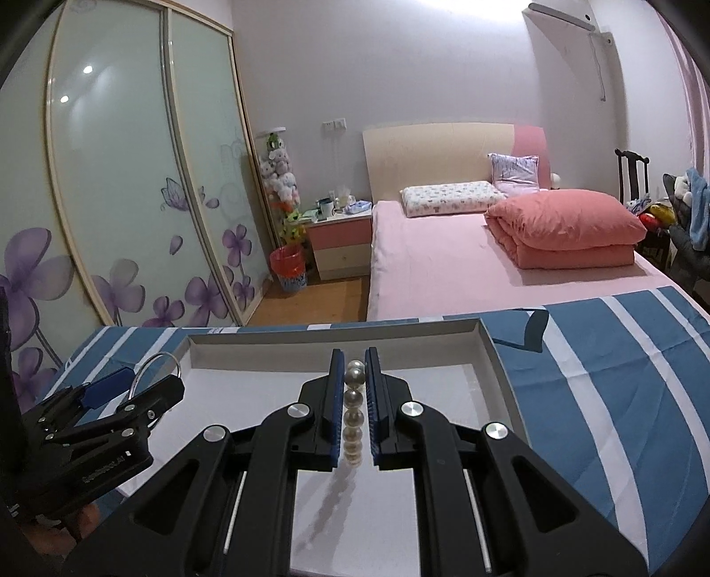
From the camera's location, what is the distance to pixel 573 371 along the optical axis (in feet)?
0.609

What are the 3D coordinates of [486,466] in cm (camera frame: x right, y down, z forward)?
(3.3, 4.5, 5.2)

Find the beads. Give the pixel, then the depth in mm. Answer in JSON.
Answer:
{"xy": [354, 413], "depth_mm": 111}

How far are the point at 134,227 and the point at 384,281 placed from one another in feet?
3.612

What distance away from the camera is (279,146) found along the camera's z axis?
1.751 meters

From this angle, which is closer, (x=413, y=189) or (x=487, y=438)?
(x=487, y=438)

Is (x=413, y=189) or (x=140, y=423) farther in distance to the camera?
(x=413, y=189)

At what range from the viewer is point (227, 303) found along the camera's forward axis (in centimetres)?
157.4

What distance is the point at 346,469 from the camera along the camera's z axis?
162mm

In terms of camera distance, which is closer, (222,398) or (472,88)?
(222,398)

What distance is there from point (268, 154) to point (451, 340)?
202.0cm

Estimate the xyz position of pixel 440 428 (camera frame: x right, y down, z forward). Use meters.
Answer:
(0.023, 0.037, 0.063)

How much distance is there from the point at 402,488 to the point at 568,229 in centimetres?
103.8

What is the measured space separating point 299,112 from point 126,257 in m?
1.606

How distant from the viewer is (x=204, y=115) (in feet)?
4.227

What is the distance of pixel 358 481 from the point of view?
0.153 meters

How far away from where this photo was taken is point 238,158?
5.677 feet

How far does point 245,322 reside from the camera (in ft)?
5.626
